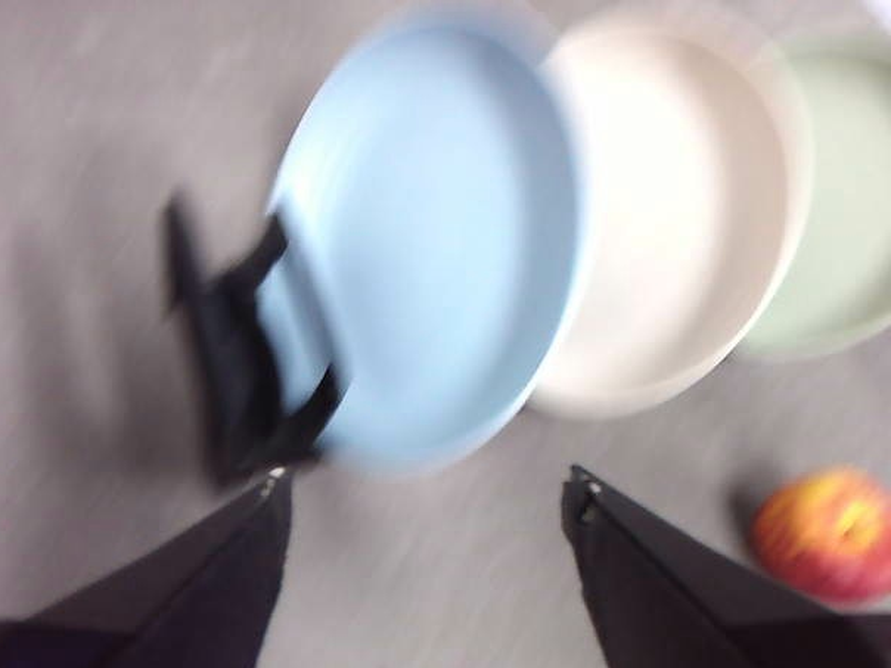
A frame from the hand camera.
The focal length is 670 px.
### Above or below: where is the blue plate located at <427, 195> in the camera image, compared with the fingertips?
Above.

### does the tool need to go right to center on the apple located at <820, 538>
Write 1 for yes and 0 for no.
1

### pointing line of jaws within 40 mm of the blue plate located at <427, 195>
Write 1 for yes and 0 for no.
1

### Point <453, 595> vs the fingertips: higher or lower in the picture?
Lower.

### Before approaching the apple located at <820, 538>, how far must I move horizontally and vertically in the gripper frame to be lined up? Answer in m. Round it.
0.21 m right / 0.15 m down.

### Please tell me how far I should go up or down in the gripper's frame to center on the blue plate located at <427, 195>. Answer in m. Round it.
0.03 m up.

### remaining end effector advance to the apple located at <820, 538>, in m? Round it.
Around 0.19 m.

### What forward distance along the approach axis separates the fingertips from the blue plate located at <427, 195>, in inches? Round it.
Around 9 in.

